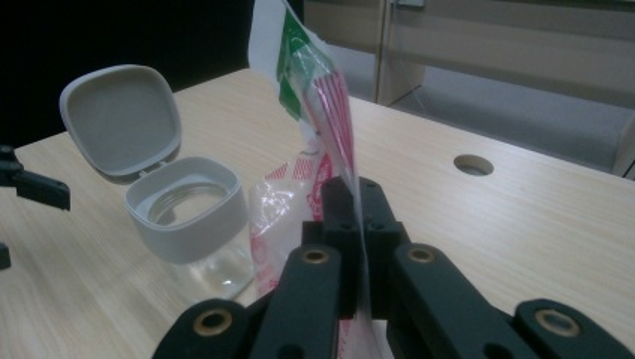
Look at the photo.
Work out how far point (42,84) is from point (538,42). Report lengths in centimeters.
171
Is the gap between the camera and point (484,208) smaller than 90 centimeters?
yes
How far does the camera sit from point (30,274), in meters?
0.31
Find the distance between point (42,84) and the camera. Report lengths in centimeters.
75
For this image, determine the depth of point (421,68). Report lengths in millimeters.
2167
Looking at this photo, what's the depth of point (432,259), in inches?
3
